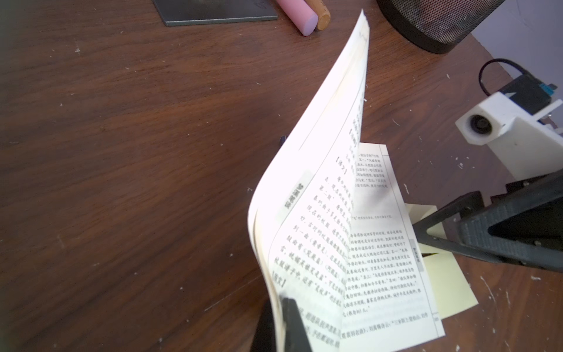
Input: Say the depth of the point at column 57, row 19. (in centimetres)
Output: I'd estimate 17.8 centimetres.
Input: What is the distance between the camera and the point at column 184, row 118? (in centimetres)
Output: Estimated at 17.9 centimetres.
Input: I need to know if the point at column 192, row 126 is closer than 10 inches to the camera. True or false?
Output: true
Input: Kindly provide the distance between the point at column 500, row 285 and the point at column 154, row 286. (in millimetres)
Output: Roughly 345 millimetres in a straight line.
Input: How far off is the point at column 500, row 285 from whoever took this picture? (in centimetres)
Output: About 21.9 centimetres.
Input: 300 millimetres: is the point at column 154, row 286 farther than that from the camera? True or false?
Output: false
